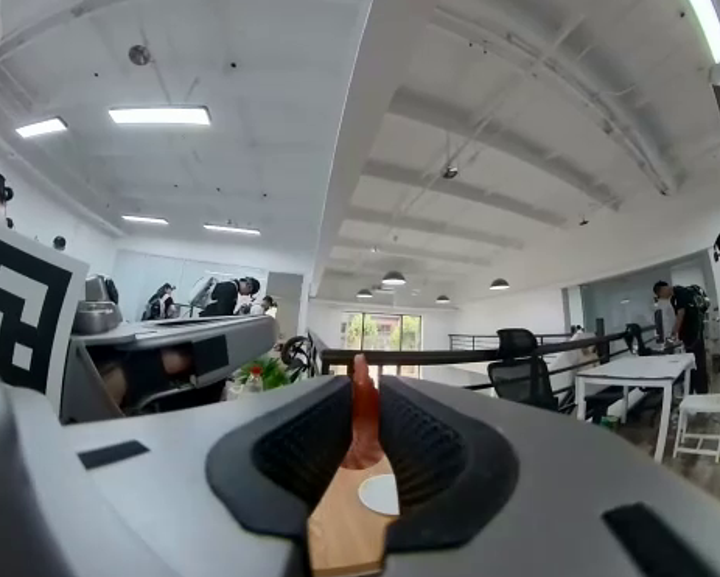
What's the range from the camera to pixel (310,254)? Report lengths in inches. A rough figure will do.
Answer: Around 229 in.
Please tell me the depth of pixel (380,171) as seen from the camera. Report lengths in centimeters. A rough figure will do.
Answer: It's 357 cm away.
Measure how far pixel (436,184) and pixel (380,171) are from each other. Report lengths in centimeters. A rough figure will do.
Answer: Around 107 cm.
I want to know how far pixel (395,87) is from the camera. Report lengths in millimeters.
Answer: It's 833 mm away.
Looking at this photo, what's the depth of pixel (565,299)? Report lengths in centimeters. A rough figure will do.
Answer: Its depth is about 488 cm.
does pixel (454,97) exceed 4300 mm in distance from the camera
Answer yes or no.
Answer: no
